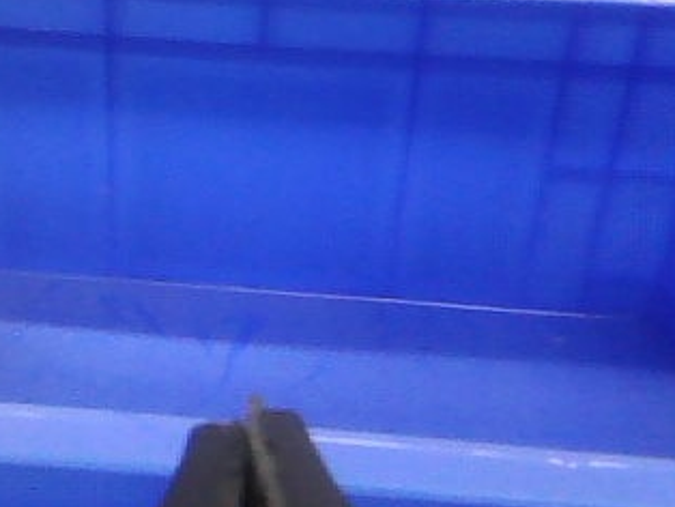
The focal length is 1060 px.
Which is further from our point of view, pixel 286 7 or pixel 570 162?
pixel 570 162

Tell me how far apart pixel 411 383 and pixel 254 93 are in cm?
14.8

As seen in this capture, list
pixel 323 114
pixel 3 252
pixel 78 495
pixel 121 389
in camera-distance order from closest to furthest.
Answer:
pixel 78 495 → pixel 121 389 → pixel 323 114 → pixel 3 252

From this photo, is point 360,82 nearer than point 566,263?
Yes

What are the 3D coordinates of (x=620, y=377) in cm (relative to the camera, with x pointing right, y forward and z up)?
(12.6, 49.6, -5.5)

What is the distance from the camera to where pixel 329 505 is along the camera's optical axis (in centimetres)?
9.3

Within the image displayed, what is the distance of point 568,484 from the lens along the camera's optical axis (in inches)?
7.46

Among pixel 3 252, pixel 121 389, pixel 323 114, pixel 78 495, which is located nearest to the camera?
pixel 78 495

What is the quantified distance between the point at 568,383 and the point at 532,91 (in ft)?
0.429

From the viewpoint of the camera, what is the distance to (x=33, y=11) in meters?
0.458

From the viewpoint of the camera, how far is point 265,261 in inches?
20.41

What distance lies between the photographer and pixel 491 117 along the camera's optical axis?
1.593ft

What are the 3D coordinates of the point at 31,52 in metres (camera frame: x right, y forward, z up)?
(-0.139, 0.467, 0.091)

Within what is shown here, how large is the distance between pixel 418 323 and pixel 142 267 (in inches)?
5.40

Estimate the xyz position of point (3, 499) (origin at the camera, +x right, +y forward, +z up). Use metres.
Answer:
(-0.062, 0.195, -0.046)

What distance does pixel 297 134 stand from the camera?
19.20 inches

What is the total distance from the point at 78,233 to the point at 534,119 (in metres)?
0.222

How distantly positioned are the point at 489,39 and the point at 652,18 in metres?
0.068

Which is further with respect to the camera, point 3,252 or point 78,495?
point 3,252

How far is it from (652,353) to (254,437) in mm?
434

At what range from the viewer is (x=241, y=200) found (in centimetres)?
50.3

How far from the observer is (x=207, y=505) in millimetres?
92

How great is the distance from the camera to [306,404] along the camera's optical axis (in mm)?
457
